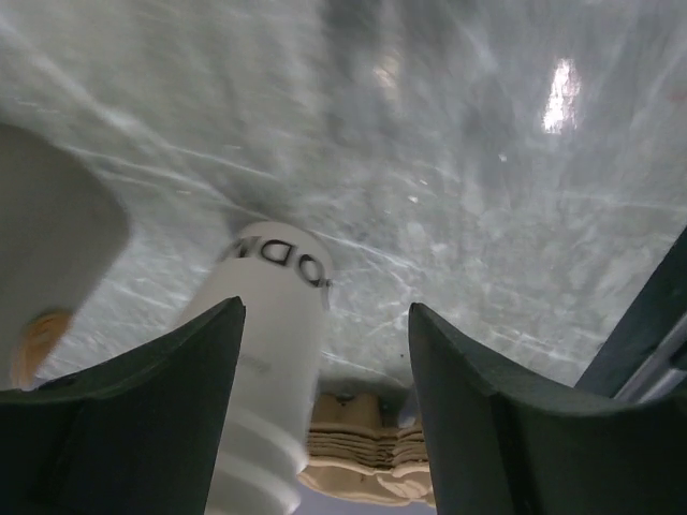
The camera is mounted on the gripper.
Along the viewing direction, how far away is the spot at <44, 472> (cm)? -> 5.5cm
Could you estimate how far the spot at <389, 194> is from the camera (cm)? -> 20.3cm
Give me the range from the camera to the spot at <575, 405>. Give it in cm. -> 6.0cm
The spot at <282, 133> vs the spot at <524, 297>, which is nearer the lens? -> the spot at <282, 133>
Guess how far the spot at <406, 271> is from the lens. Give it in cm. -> 24.2cm
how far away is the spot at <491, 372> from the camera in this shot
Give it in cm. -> 8.4cm
